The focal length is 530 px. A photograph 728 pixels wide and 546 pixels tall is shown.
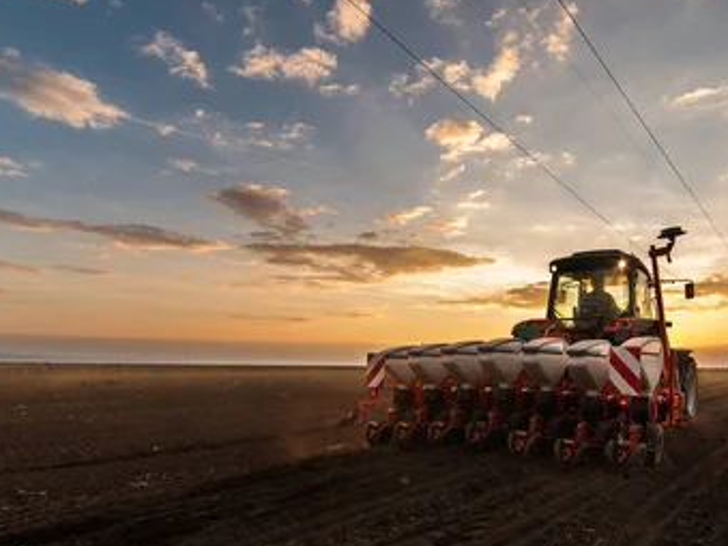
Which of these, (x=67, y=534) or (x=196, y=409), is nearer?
(x=67, y=534)

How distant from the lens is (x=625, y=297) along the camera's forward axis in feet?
37.5

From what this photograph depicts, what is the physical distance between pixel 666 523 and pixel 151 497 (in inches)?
258

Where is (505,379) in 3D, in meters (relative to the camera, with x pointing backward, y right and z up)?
(-9.12, 2.59, -1.98)

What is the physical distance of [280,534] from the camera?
5.35 m

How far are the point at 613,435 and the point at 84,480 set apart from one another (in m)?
8.44

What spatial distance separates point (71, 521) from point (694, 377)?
47.9ft

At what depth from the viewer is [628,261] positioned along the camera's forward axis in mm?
11500

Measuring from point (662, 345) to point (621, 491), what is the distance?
3748 millimetres

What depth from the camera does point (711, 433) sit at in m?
11.9

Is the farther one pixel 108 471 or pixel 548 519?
pixel 108 471

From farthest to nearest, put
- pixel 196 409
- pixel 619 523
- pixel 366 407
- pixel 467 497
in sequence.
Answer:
pixel 196 409 > pixel 366 407 > pixel 467 497 > pixel 619 523

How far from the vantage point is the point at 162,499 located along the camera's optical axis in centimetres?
698

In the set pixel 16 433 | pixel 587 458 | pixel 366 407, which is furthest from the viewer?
pixel 16 433

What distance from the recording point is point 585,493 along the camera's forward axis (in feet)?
21.6

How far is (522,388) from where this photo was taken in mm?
8977

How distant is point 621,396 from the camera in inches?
317

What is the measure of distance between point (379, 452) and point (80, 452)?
6.06 m

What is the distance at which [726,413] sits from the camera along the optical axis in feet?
52.6

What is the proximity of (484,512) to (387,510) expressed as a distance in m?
1.16

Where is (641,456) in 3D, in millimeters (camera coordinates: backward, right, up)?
(-7781, 4482, -2996)

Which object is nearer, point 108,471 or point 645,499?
point 645,499

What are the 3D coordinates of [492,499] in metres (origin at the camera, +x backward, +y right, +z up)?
(-6.37, 1.68, -2.97)
